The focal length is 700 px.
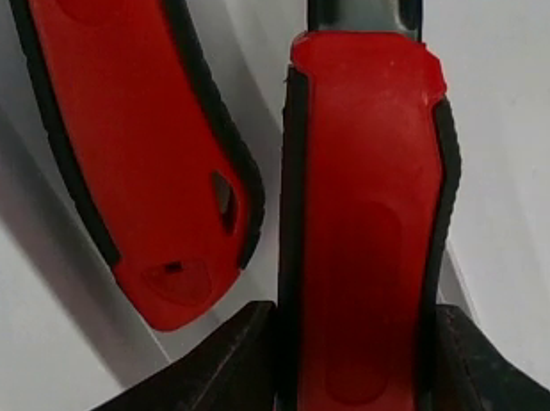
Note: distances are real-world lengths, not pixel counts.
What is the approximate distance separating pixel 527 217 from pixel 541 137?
24mm

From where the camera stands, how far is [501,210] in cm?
19.0

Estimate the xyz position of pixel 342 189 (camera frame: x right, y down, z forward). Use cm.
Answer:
(1.2, -0.3, 12.1)

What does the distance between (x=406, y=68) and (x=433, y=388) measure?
6.0cm

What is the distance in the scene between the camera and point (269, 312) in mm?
142

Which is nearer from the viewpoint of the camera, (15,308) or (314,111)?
(314,111)

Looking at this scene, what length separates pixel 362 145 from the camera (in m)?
0.118

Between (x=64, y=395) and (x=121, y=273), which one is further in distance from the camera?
(x=64, y=395)

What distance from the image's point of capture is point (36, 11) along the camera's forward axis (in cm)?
14.1

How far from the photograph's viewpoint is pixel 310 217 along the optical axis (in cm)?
12.3

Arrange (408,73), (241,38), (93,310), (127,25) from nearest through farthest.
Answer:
1. (408,73)
2. (127,25)
3. (241,38)
4. (93,310)

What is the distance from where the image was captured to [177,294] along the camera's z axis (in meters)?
0.163

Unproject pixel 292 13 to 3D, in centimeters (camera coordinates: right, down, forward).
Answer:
(0.5, -4.5, 16.5)

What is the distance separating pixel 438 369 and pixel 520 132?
9.0cm

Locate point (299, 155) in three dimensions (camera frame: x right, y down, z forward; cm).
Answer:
(0.5, -0.9, 12.2)

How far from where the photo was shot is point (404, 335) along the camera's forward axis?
5.02 inches

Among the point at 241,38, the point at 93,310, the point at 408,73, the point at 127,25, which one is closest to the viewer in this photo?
the point at 408,73

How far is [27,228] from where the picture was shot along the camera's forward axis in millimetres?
177

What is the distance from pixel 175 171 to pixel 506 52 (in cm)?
8.9

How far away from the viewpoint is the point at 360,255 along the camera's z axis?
124 millimetres

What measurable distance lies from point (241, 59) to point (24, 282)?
0.253ft

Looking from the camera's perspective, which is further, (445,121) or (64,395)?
(64,395)

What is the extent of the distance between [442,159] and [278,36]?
63mm
